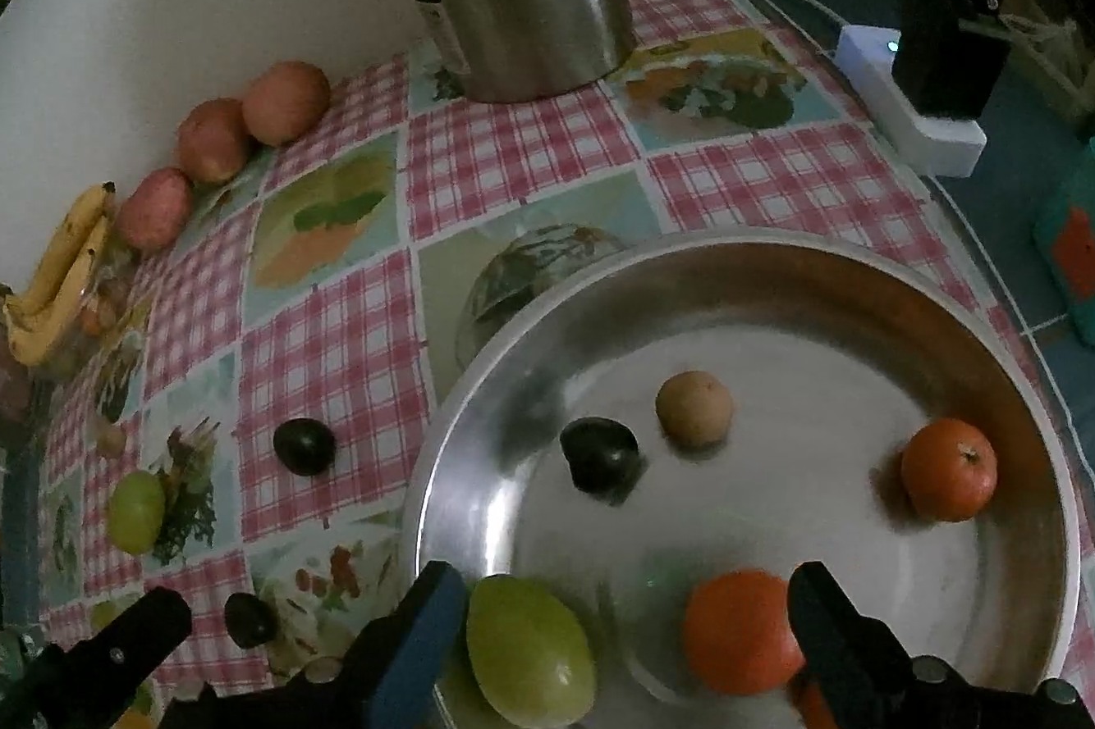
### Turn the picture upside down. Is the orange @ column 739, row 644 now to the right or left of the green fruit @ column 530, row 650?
left

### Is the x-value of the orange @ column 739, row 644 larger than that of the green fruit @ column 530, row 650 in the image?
yes

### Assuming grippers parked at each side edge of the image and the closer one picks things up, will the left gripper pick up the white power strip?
no

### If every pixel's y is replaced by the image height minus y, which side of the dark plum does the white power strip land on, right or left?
right

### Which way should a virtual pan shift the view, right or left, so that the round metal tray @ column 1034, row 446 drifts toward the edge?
left

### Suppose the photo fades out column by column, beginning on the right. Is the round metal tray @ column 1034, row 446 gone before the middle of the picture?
yes

